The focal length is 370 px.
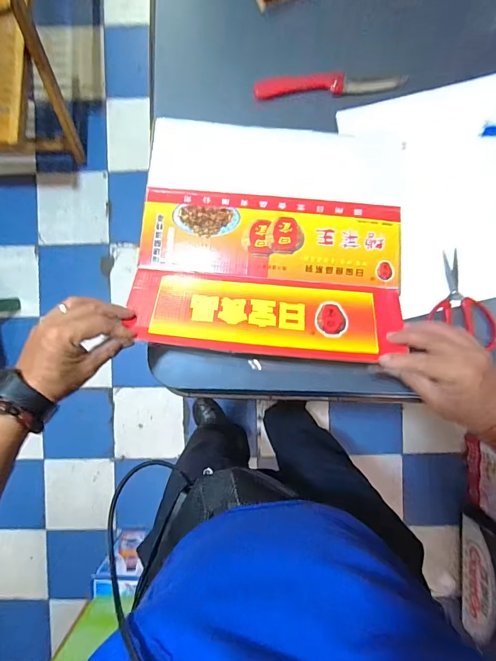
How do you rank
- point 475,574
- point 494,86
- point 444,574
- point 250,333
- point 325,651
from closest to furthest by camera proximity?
point 325,651 → point 250,333 → point 494,86 → point 475,574 → point 444,574

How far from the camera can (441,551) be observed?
1304 mm

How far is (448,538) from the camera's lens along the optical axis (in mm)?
1313

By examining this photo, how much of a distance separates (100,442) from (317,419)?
0.748 metres

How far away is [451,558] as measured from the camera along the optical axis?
4.207 ft

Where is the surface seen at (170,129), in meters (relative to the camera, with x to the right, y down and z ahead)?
(-0.103, -0.266, 0.495)

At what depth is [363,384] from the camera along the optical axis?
464mm

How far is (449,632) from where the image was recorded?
0.786ft

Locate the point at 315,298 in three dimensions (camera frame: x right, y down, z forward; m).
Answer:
(0.084, -0.040, 0.467)

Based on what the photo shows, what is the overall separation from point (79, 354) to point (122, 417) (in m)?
0.973

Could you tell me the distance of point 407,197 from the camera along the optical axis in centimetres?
50.8

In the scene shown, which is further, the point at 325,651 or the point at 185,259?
the point at 185,259

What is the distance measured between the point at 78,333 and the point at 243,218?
0.803ft

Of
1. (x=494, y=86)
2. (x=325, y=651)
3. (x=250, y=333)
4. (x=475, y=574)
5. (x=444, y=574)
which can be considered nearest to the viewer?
(x=325, y=651)

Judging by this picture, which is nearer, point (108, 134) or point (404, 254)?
point (404, 254)

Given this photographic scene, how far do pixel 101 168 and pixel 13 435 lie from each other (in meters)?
1.175

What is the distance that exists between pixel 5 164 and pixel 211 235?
1244 mm

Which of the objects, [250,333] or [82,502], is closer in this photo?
[250,333]

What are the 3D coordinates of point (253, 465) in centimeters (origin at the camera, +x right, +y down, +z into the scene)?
(1.7, 43.9, 121.7)

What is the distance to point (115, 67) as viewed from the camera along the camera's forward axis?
4.169ft

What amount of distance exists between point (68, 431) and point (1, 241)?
27.96 inches

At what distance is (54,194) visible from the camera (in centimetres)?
126.0

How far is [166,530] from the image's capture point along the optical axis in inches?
17.79
